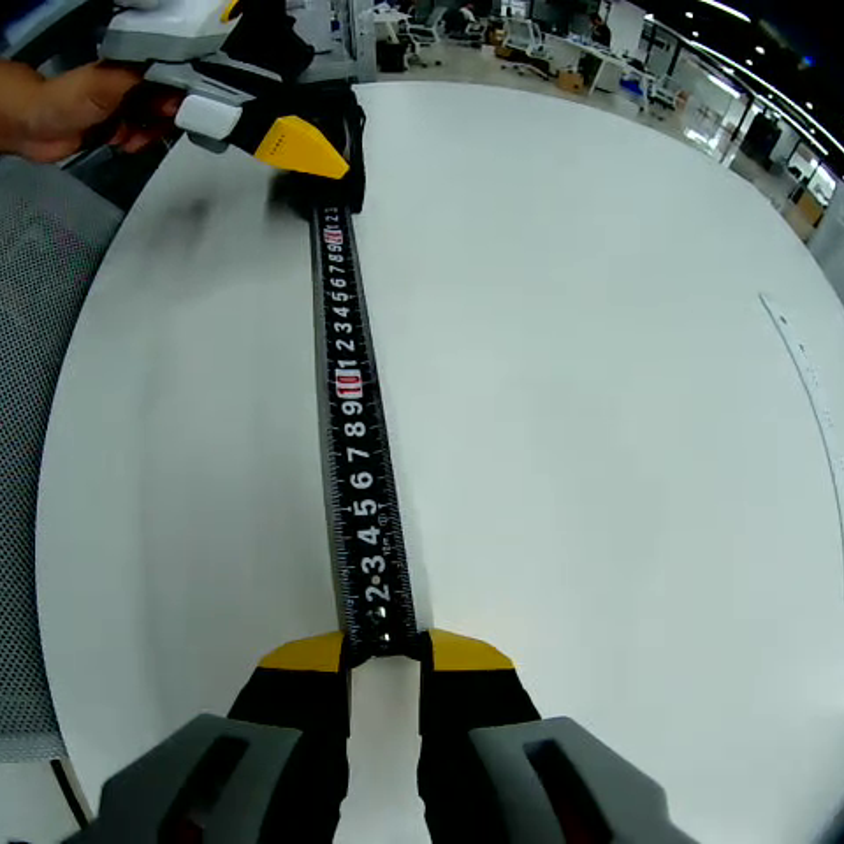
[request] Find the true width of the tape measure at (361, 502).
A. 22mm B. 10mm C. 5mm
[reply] A. 22mm
